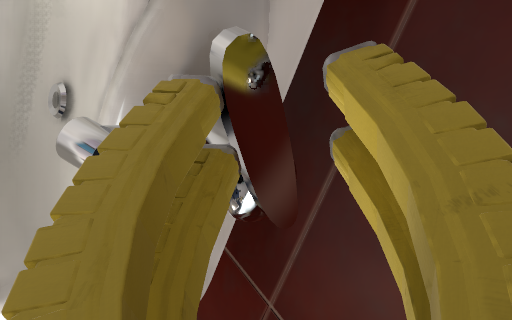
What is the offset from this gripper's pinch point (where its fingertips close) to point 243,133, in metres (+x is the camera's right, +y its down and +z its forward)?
(-0.013, 0.003, 0.014)

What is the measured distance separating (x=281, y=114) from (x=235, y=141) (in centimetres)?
2.2

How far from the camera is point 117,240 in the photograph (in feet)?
0.28

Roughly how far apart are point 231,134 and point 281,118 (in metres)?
0.02

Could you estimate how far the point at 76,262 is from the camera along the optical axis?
0.267ft

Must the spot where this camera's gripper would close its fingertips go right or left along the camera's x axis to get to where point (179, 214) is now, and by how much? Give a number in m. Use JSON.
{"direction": "left", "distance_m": 0.032}

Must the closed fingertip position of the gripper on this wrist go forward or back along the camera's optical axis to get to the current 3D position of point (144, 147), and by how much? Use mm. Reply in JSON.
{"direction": "back", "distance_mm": 37}

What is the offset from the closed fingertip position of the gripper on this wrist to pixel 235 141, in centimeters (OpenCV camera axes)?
(-1.6, 0.6, 1.7)

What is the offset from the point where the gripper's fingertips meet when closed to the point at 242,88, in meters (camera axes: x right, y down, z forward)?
(-0.013, -0.012, -0.001)

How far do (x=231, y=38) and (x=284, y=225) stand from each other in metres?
0.12

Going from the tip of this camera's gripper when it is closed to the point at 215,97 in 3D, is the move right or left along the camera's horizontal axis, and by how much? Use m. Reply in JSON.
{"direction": "left", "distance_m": 0.021}

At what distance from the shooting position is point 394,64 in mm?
118

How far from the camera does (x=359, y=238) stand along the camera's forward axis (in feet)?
1.26

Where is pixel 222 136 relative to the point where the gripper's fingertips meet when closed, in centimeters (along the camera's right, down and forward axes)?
(-2.7, 0.0, 8.6)

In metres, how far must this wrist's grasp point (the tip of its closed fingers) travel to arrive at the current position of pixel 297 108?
0.32

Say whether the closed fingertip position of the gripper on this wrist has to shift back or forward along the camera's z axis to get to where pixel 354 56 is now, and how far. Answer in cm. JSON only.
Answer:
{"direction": "back", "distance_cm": 2.0}

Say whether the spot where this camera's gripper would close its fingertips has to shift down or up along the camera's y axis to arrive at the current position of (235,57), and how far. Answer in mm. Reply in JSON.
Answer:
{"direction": "up", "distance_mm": 20}

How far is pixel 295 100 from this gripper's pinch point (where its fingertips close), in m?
0.33

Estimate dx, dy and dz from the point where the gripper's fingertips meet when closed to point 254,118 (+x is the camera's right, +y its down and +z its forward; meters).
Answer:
(-0.009, -0.003, 0.012)

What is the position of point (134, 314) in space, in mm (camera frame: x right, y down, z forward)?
(-23, 30, 79)
